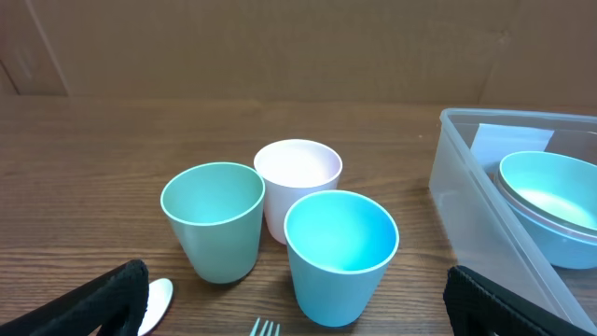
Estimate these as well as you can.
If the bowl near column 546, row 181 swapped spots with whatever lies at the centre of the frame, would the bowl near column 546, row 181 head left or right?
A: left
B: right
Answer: A
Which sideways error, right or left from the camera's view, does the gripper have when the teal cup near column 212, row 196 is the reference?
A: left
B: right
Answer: B
